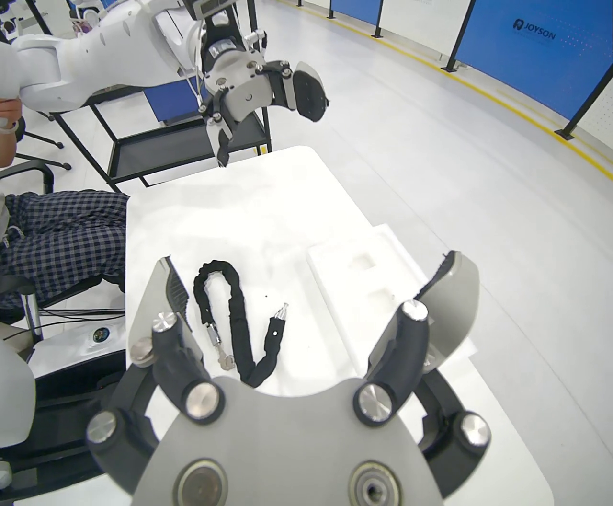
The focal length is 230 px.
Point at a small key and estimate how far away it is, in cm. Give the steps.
Position in the image: (226, 361)
Edge pixels: (217, 345), (231, 369)
Size in pixels = sqrt((231 - 217)^2 + (369 - 345)^2) = 28 px
Actual size ≈ 5.2 cm
Depth = focal length * actual size / size in pixels = 230 * 5.2 / 28 = 42.7 cm
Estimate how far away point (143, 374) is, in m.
0.077
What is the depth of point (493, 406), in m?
0.360
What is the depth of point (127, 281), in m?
0.511
